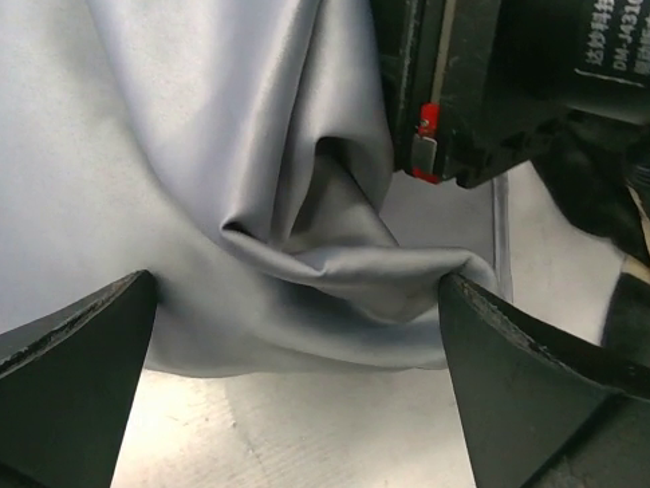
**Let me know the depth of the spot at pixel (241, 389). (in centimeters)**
Around 39.4 cm

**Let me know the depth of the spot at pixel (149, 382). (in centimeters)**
Around 39.7 cm

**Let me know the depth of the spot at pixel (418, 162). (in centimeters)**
Around 12.9 cm

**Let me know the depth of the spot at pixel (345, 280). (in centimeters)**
Around 12.5 cm

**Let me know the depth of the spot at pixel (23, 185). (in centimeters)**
Around 15.9 cm

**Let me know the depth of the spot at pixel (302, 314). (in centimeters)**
Around 14.5 cm

